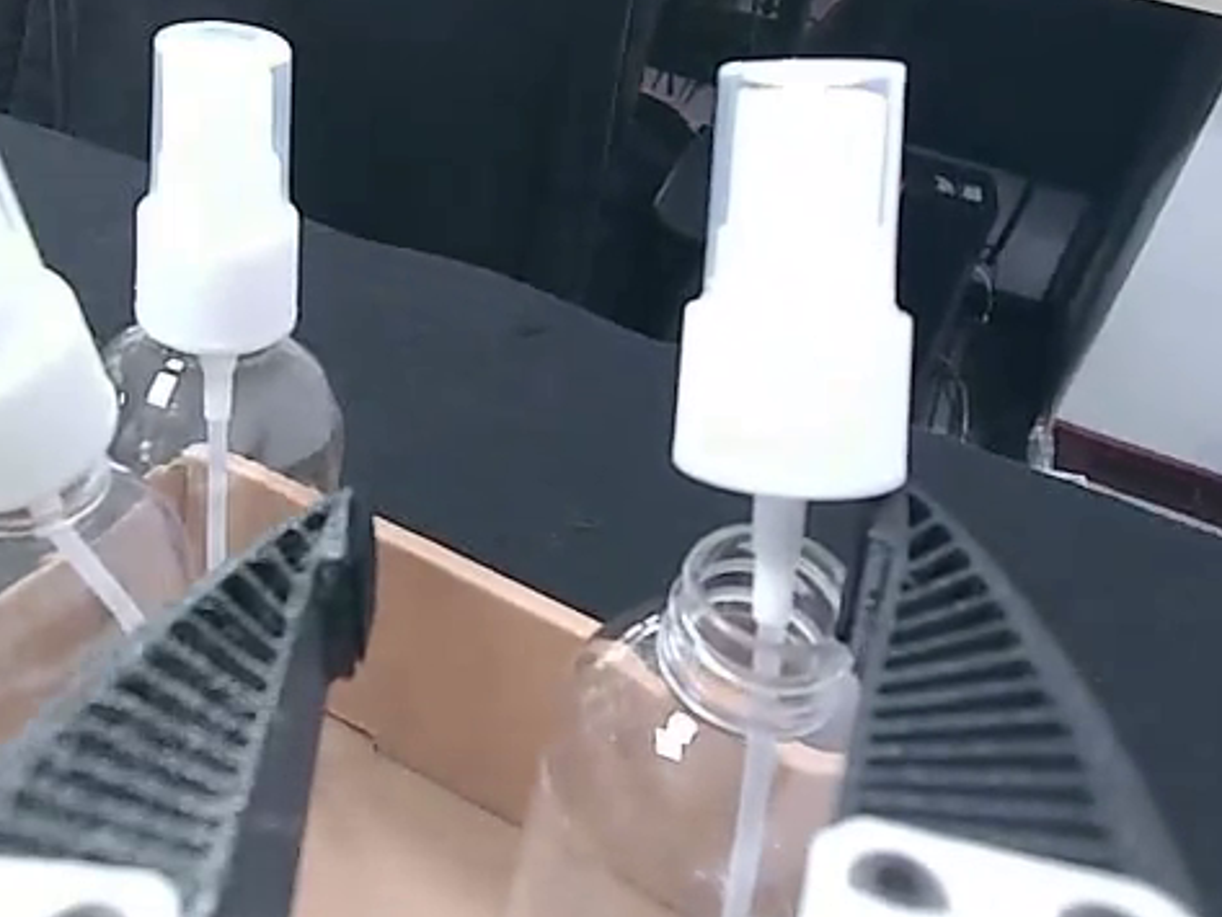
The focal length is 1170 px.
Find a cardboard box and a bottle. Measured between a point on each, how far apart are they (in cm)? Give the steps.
Cardboard box: at (437, 732), depth ≈ 21.6 cm
Bottle: at (210, 368), depth ≈ 16.5 cm
Offset across the image ≈ 7.5 cm
Depth offset = 21.6 − 16.5 = 5.1 cm
Straight-line distance = √(offset across the image² + depth offset²) = √(7.5² + 5.1²) = 9.1 cm
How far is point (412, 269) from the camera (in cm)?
36.2
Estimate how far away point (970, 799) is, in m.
0.081
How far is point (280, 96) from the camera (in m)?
0.157
